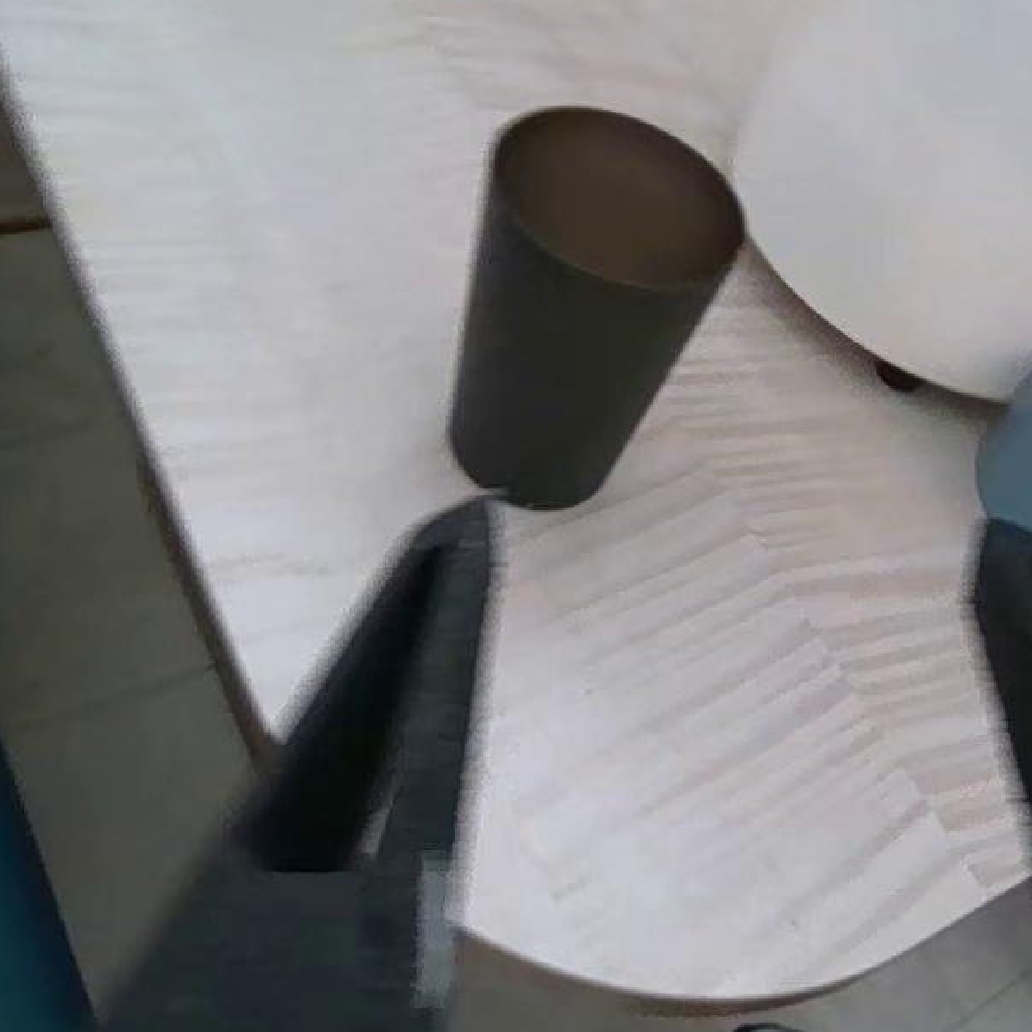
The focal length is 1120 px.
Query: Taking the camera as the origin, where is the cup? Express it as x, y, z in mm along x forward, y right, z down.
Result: (354, -6, -112)
